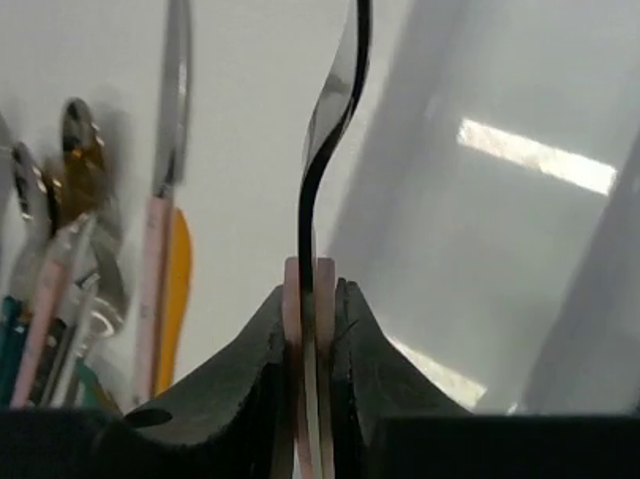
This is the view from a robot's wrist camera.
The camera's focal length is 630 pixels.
Query: What's the depth of pixel (557, 266) in this frame? (in metres)
Result: around 0.206 m
Query: For this image, determine the depth of pixel (553, 267). (in metres)
Result: around 0.207 m
Query: Give the depth of pixel (146, 135) relative to the camera. (in metres)
Result: around 0.332 m
Query: need distance pixel (59, 10) to pixel (571, 220)
(in metres)
Result: around 0.329 m
Query: What's the camera's distance to pixel (90, 127)? (in metres)
Result: around 0.326 m
Query: Is the separation between pixel (571, 220) and the camera under 0.3 m?
Result: yes
Query: Would you say pixel (59, 10) or pixel (471, 207) is farther from the camera?
Result: pixel (59, 10)
